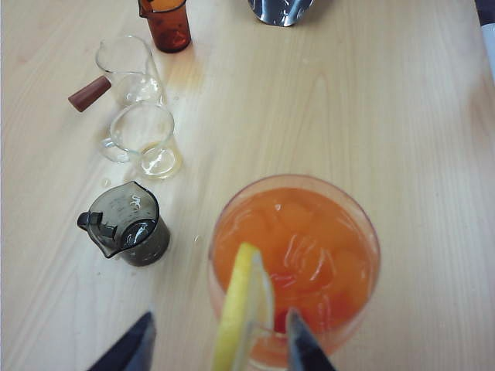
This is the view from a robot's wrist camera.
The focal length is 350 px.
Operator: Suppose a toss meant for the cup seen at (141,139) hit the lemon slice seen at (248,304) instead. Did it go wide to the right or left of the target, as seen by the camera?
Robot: Right
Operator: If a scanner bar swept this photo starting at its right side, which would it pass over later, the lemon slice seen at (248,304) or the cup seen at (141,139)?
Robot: The cup
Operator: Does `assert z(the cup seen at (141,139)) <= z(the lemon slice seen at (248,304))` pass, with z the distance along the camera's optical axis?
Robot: No
